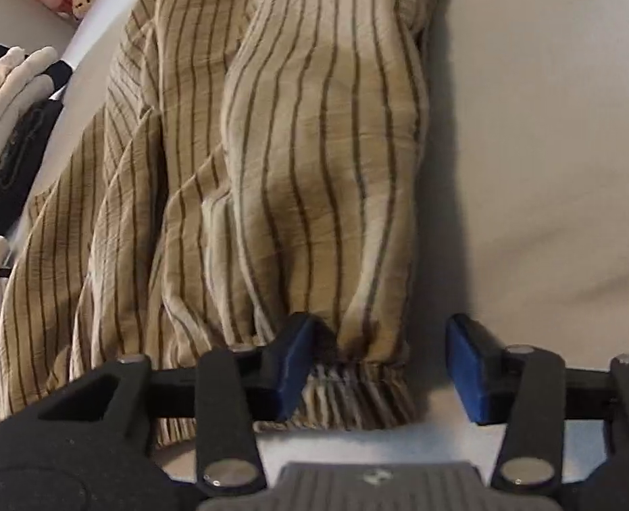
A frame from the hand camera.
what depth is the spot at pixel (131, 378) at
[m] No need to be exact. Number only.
0.09
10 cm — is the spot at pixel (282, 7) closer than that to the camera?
No
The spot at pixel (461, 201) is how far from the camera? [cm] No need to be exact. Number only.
17
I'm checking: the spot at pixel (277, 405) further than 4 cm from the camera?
Yes
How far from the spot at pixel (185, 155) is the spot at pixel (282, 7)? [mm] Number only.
106
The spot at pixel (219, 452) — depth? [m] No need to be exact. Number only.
0.07
